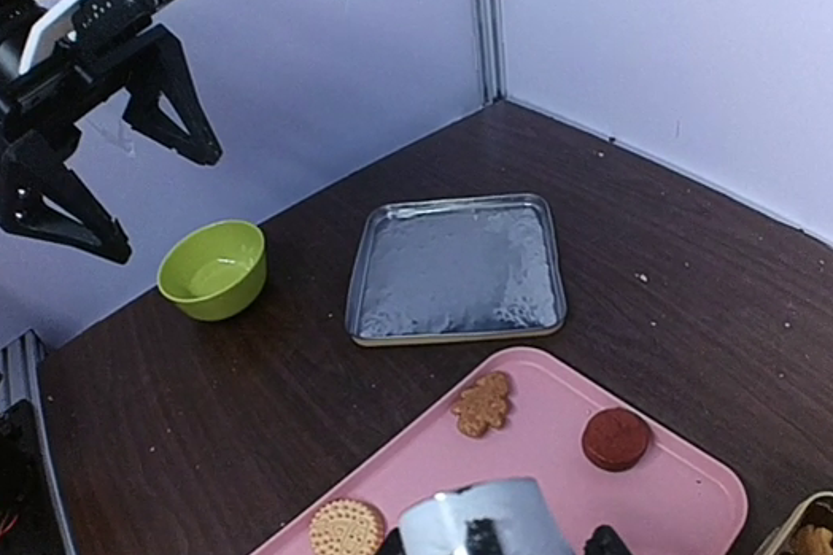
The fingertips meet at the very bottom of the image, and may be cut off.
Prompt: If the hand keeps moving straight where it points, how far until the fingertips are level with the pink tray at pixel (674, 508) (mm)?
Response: 160 mm

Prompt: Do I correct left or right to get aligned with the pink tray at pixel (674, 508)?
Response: Right

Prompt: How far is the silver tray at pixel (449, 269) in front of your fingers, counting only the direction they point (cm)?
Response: 38.8 cm

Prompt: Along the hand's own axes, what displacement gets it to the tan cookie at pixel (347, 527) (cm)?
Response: 9.6 cm left / 19.2 cm down / 15.2 cm forward

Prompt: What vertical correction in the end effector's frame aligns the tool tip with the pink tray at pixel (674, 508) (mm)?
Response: 184 mm down

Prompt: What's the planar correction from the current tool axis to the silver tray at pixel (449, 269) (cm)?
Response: 4.4 cm left / 11.8 cm down

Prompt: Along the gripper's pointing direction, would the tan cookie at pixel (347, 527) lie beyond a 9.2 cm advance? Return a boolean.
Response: True

